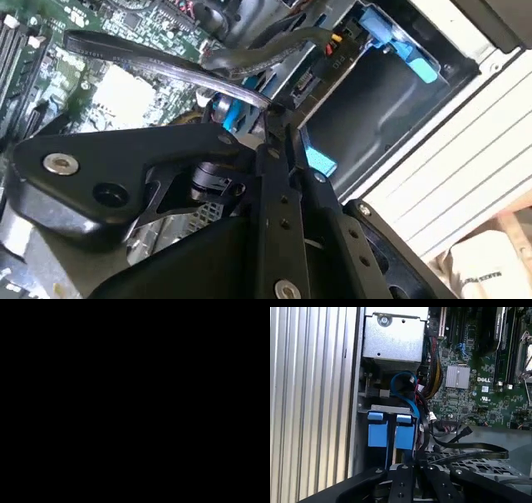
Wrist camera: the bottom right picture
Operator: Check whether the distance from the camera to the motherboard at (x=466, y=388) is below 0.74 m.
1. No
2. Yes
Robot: 2
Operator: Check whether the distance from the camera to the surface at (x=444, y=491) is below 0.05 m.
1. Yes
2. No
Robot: 2
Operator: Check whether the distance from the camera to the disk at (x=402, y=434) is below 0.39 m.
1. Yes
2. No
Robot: 1
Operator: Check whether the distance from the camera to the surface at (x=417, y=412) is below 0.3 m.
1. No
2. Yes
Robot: 2
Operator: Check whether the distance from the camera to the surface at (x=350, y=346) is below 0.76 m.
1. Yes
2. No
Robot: 1
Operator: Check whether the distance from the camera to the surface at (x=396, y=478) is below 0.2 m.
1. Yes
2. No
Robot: 1
